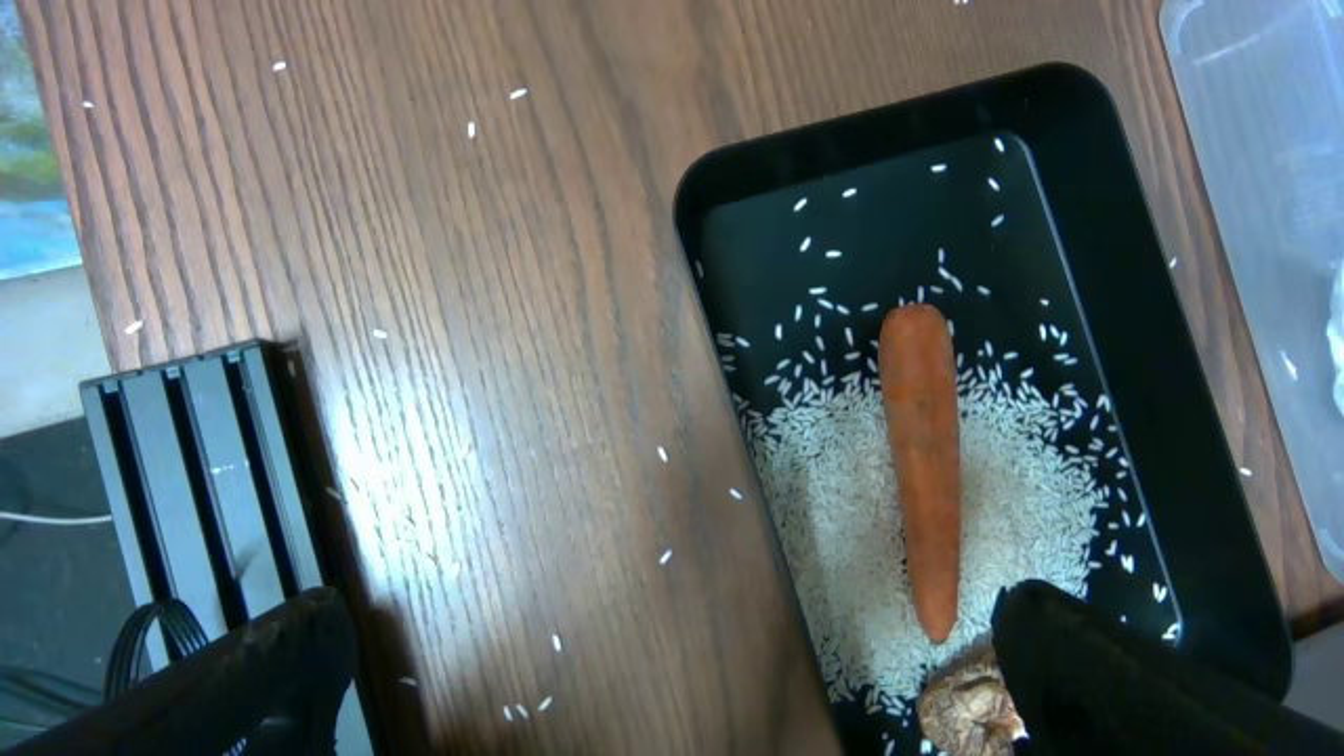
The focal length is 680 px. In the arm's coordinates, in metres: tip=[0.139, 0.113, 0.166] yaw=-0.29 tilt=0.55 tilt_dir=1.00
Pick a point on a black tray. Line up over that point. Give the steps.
Black tray: at (843, 250)
Spot straight below the gripper: (599, 494)
Offset right in the image ≈ 0.100 m
Offset up in the image ≈ 0.101 m
Image right, in the arm's axes = (cos(yaw), sin(yaw)) = (cos(-0.29), sin(-0.29)) = (0.958, -0.286)
Image up, in the arm's axes = (-sin(yaw), cos(yaw)) = (0.286, 0.958)
Move = offset right × image right + offset up × image up = 0.100 × (0.958, -0.286) + 0.101 × (0.286, 0.958) = (0.125, 0.068) m
Goal = tip + move = (0.139, 0.113) + (0.125, 0.068) = (0.264, 0.181) m
Distance to move = √(0.125² + 0.068²) = 0.142 m
Already lined up (within 0.02 m)? 0.142 ≥ 0.02, so no
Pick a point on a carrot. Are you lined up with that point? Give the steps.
Carrot: at (920, 463)
Spot straight below the gripper: (599, 494)
Offset right in the image ≈ 0.123 m
Offset up in the image ≈ 0.013 m
Image right, in the arm's axes = (cos(yaw), sin(yaw)) = (cos(-0.29), sin(-0.29)) = (0.958, -0.286)
Image up, in the arm's axes = (-sin(yaw), cos(yaw)) = (0.286, 0.958)
Move = offset right × image right + offset up × image up = 0.123 × (0.958, -0.286) + 0.013 × (0.286, 0.958) = (0.122, -0.023) m
Goal = tip + move = (0.139, 0.113) + (0.122, -0.023) = (0.261, 0.090) m
Distance to move = √(0.122² + (-0.023)²) = 0.124 m
Lined up (within 0.02 m)? 0.124 ≥ 0.02, so no
